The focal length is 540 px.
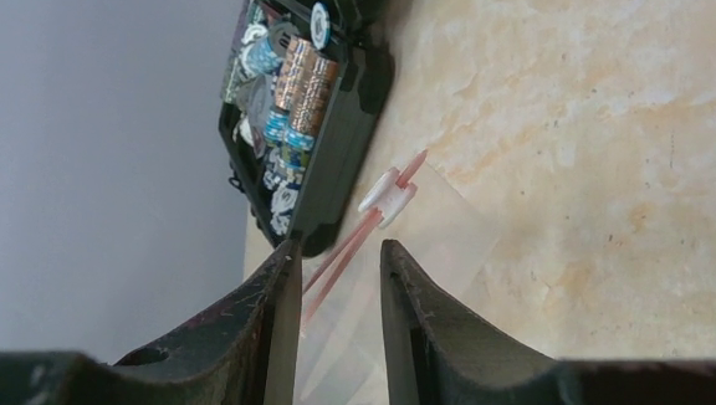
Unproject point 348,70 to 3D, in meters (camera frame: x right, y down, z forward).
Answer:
(-0.008, -0.108, 0.433)

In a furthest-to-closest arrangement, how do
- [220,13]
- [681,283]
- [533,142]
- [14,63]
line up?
[220,13]
[14,63]
[533,142]
[681,283]

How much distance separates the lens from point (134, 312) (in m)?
0.737

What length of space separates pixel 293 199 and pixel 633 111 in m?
0.310

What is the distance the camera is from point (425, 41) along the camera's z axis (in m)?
0.427

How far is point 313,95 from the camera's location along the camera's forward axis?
458mm

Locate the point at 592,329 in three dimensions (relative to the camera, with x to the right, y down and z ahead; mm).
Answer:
(119, 64, 275)

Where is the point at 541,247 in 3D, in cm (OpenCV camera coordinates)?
(10.4, 2.6, 30.8)

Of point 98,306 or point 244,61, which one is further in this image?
point 98,306

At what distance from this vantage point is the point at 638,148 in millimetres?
260

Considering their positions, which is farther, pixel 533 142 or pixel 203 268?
pixel 203 268

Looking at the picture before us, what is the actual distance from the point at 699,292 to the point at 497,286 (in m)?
0.121

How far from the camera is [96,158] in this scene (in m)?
0.725

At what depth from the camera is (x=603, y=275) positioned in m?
0.272

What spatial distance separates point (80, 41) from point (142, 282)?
1.126 ft

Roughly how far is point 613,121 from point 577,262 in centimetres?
7.6

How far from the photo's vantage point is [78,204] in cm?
71.0

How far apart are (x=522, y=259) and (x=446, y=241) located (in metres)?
0.069

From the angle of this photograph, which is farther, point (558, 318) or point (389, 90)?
point (389, 90)

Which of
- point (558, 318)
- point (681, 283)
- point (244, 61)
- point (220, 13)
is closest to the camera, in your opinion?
point (681, 283)

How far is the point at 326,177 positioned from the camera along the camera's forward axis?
47.8 cm

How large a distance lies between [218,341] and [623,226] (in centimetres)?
23.8

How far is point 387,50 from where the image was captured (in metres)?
0.476
